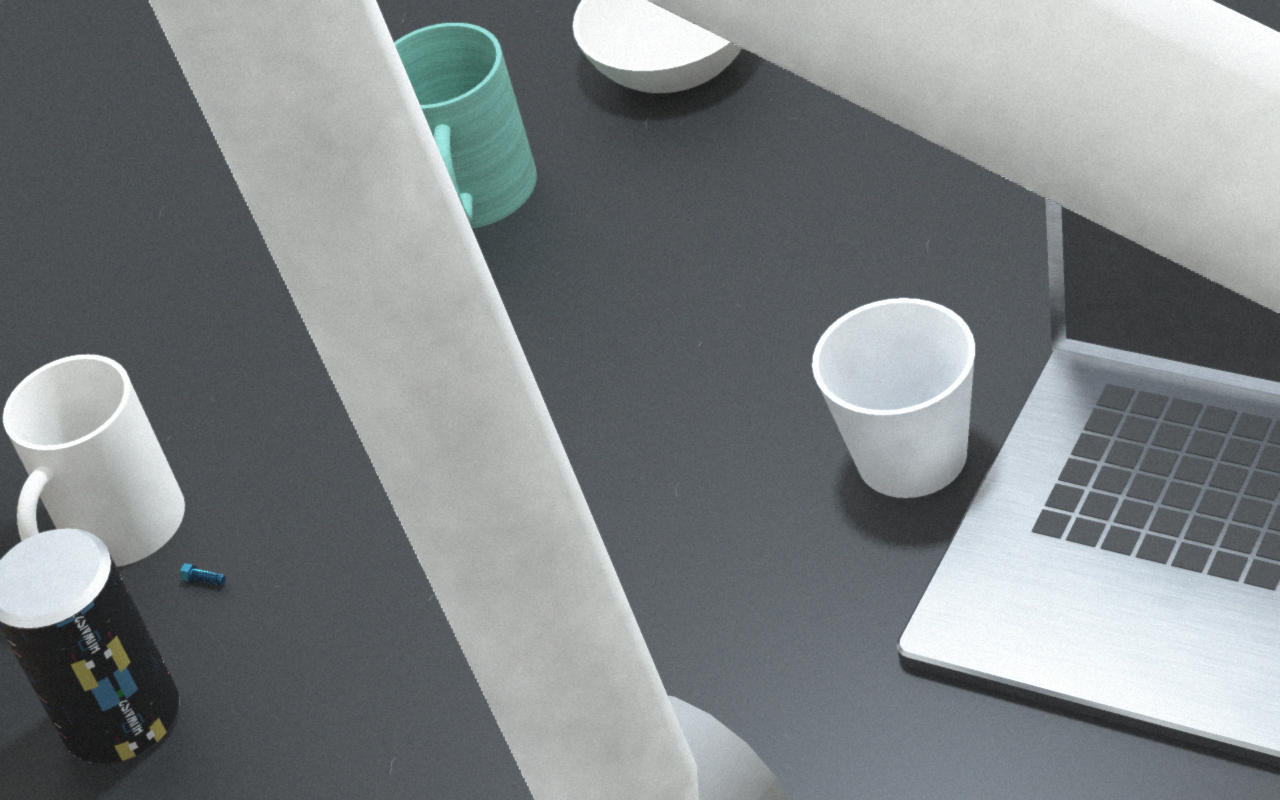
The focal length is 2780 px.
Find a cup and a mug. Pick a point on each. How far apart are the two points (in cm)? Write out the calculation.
Cup: pixel (897, 375), depth ≈ 151.5 cm
Mug: pixel (473, 119), depth ≈ 166.5 cm
Offset in the image plane ≈ 28.6 cm
Depth offset = 166.5 - 151.5 = 15.0 cm
Distance = √(offset in the image plane² + depth offset²) = √(28.6² + 15.0²) = 32.3 cm
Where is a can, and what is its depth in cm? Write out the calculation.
Position in the image: (85, 646)
Opposite edges: (28, 538), (136, 755)
Span in pixels = √((136 - 28)² + (755 - 538)²) = 242 px
Actual span ≈ 13.2 cm
Distance = focal length × actual span / span in pixels = 2780 × 13.2 / 242 = 151.6 cm
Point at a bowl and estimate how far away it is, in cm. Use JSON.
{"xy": [649, 46], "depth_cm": 180.6}
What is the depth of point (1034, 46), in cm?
75.9
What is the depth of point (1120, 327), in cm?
150.3
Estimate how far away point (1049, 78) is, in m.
0.759
